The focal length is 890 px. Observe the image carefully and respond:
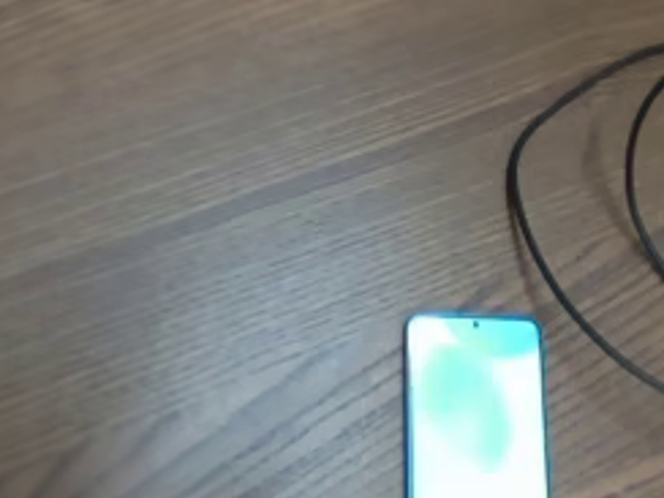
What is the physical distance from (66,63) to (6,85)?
32 millimetres

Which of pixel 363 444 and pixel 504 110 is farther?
pixel 504 110

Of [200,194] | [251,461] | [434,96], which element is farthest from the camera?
[434,96]

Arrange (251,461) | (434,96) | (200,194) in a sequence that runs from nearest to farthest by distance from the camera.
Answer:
1. (251,461)
2. (200,194)
3. (434,96)

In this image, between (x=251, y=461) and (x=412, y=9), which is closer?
(x=251, y=461)

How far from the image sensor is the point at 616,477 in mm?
473

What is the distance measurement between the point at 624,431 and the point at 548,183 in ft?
0.48

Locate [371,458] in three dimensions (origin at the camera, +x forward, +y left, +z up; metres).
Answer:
(0.456, -0.021, -0.107)

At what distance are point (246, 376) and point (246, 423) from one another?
0.075 feet

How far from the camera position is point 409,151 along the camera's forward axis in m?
0.50

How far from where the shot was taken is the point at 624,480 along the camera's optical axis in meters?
0.47

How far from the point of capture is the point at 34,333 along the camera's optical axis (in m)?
0.45

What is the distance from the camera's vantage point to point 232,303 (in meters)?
0.47

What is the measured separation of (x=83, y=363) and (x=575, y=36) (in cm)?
34.6

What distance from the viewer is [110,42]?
49.1cm

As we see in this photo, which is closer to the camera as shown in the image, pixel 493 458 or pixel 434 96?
pixel 493 458

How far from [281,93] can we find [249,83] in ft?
0.06

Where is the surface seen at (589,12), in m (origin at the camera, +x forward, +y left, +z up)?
(0.548, -0.165, 0.151)

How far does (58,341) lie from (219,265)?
0.09 m

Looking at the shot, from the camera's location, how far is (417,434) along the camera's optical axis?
1.492ft

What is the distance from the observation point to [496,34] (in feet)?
1.75

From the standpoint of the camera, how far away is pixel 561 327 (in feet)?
1.61

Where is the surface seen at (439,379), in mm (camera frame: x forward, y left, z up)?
(463, -57, -68)
